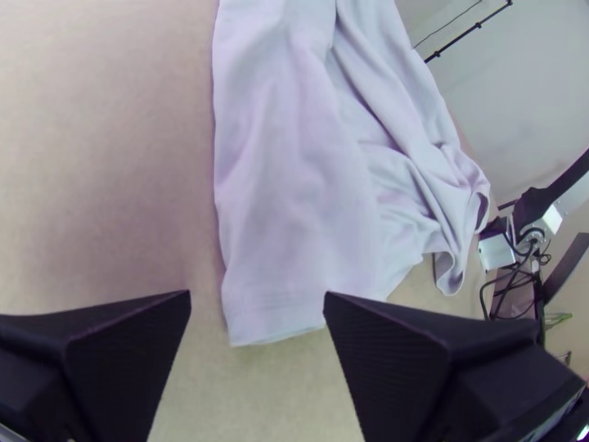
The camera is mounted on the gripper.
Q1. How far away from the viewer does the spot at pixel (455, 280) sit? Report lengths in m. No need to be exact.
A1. around 0.27 metres

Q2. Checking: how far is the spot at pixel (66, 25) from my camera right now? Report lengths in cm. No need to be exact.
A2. around 11 centimetres

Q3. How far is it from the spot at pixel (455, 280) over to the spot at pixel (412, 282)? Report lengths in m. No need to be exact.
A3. around 0.08 metres

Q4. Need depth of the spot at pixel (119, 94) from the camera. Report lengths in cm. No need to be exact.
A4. around 12 centimetres

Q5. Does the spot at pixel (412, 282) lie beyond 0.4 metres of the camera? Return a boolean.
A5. false

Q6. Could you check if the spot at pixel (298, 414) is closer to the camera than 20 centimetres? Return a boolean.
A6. true

